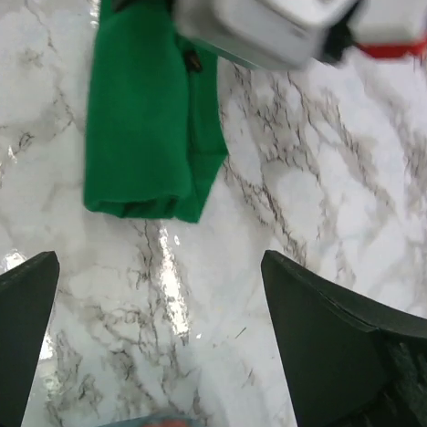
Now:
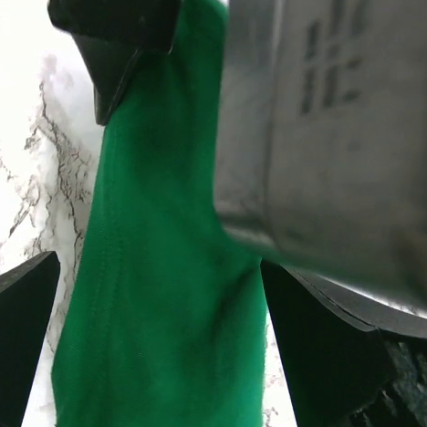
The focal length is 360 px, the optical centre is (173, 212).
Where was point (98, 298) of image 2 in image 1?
moved
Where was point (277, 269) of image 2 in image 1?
on the gripper
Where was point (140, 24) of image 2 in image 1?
moved
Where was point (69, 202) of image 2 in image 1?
out of view
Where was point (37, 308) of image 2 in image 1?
on the gripper
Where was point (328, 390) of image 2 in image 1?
on the gripper
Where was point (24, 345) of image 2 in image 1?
on the gripper
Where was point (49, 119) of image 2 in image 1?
out of view
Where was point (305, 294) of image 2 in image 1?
on the gripper
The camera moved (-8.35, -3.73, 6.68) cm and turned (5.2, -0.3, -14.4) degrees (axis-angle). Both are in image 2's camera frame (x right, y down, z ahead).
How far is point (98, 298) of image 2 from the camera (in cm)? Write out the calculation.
In image 1: it moved, so can't triangulate
Depth by eye ≈ 14.0 cm
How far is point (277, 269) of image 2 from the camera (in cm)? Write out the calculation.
In image 1: it moves with the camera, so can't triangulate
Depth by eye ≈ 13.1 cm
